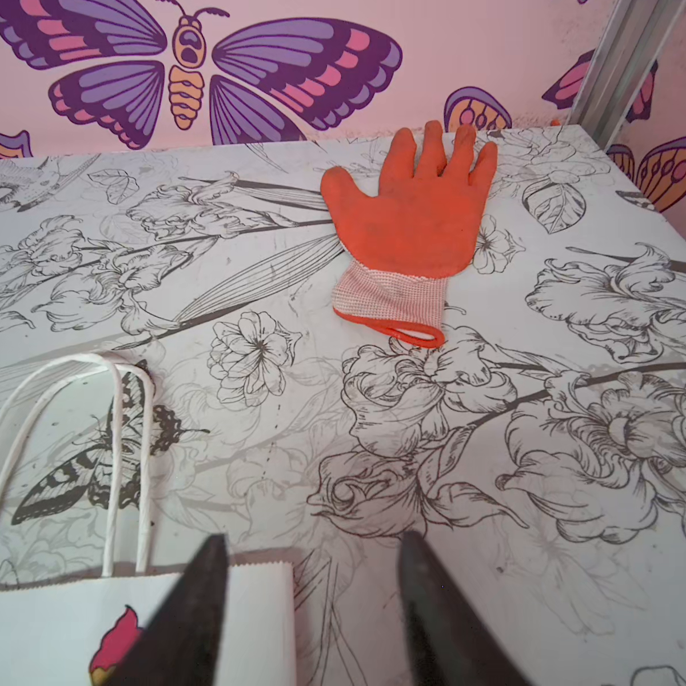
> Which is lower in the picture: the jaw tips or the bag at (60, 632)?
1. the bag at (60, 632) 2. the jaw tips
1.
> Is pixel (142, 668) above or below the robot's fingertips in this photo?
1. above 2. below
2.
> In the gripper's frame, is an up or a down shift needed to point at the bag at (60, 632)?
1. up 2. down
2.
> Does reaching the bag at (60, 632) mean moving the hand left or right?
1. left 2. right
1.
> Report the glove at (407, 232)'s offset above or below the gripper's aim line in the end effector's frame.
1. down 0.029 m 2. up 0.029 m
2.
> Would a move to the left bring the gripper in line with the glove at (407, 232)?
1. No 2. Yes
1.
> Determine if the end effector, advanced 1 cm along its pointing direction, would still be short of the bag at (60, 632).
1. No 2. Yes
2.
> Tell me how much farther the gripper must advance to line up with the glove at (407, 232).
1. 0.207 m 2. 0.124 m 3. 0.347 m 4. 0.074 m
1.
